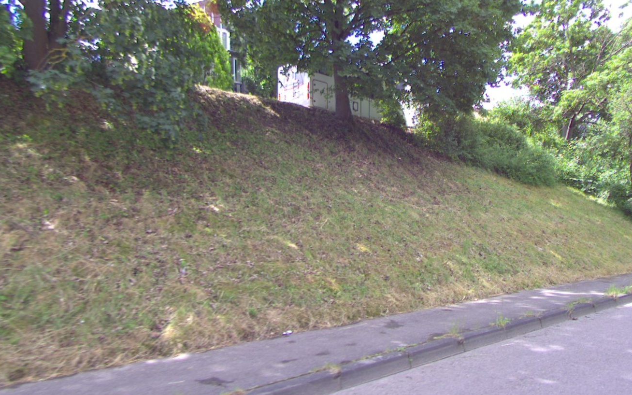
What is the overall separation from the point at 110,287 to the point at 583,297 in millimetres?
7530

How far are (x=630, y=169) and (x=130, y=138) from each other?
2188 centimetres

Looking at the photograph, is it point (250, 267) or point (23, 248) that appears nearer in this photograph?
point (23, 248)

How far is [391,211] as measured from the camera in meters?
11.2

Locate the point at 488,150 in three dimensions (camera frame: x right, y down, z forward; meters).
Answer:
(7.62, -1.96, 21.29)

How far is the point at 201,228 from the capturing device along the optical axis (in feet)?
24.6

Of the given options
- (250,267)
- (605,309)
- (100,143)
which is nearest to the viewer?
(250,267)

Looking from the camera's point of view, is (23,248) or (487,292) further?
(487,292)

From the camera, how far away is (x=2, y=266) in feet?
17.3

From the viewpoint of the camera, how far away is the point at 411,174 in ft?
48.7

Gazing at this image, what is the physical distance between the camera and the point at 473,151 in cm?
2051

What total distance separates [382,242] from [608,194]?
18000 millimetres

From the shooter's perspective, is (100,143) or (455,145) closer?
(100,143)

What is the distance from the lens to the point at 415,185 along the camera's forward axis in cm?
1416

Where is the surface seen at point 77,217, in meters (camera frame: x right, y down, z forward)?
(-3.37, 0.27, 6.75)

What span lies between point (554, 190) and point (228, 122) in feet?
48.7

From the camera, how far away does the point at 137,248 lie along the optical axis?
251 inches

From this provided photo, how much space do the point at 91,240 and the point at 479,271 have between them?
23.2 feet

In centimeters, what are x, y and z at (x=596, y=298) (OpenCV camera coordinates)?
(490, 170, 831)

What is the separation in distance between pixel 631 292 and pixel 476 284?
327 cm

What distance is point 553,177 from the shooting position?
72.3 feet

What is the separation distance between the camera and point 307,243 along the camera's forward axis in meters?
8.17

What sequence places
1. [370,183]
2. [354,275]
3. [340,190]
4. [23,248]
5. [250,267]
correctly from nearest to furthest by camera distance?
[23,248] → [250,267] → [354,275] → [340,190] → [370,183]
